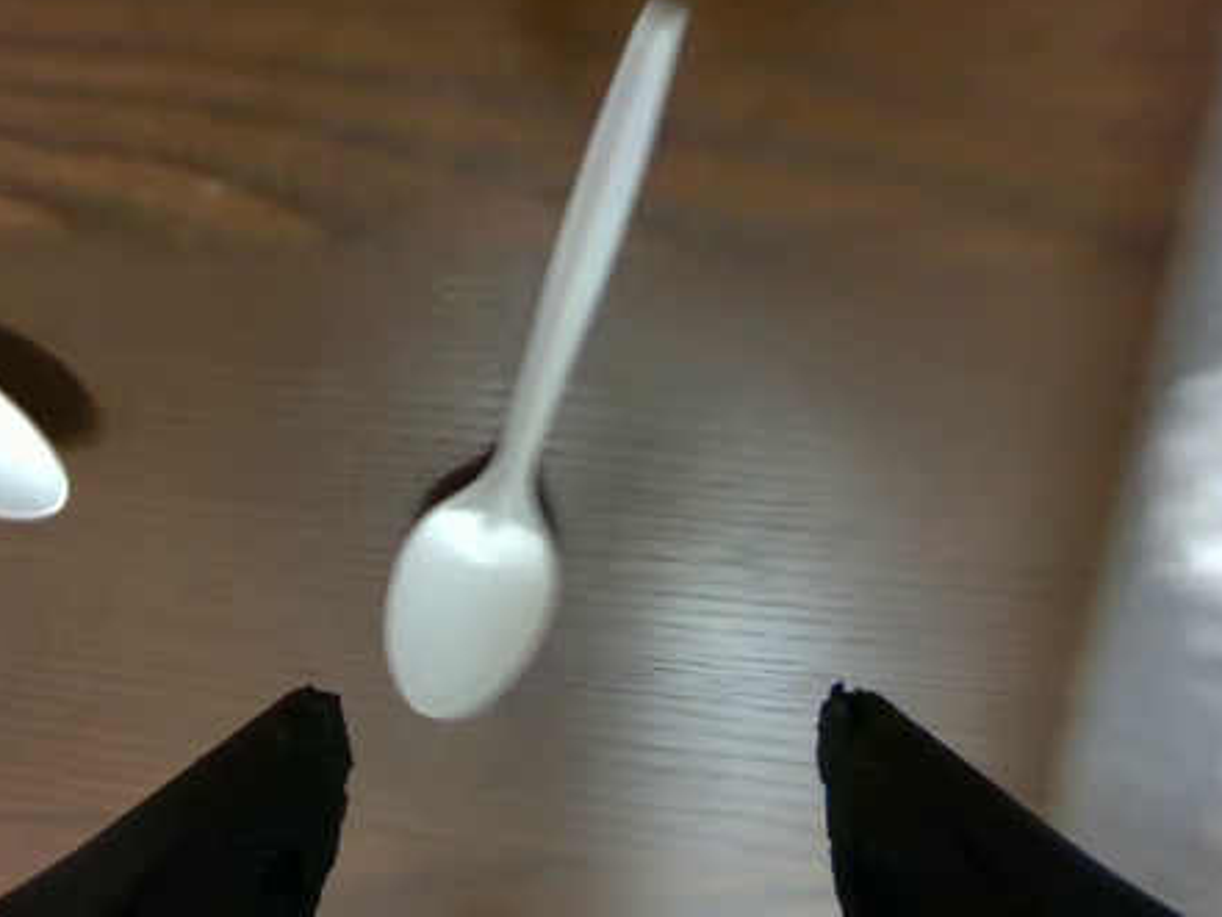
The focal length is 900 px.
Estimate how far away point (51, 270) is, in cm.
20.2
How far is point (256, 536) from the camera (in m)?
0.23
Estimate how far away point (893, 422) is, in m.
0.20
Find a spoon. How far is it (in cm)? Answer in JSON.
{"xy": [475, 572], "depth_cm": 21.1}
